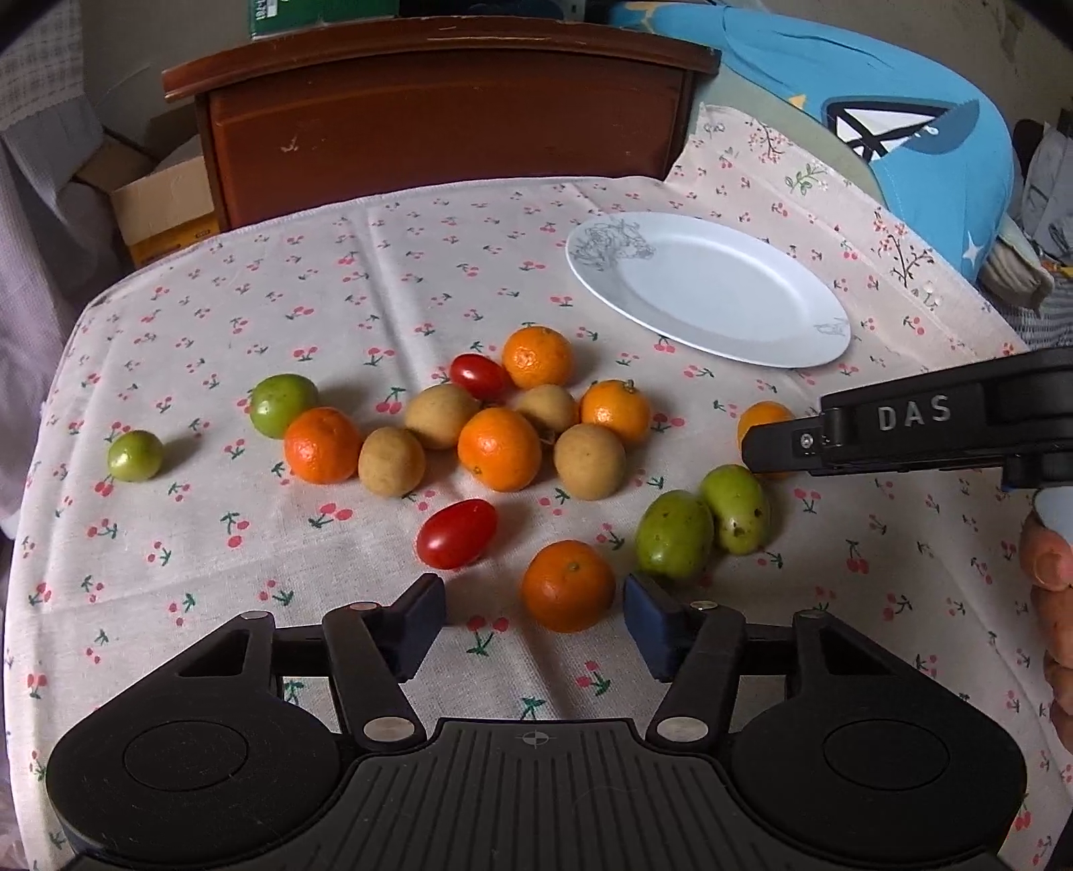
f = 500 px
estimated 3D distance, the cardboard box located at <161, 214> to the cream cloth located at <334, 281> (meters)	0.31
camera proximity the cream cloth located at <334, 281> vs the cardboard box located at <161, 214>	cream cloth
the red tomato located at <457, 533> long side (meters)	0.03
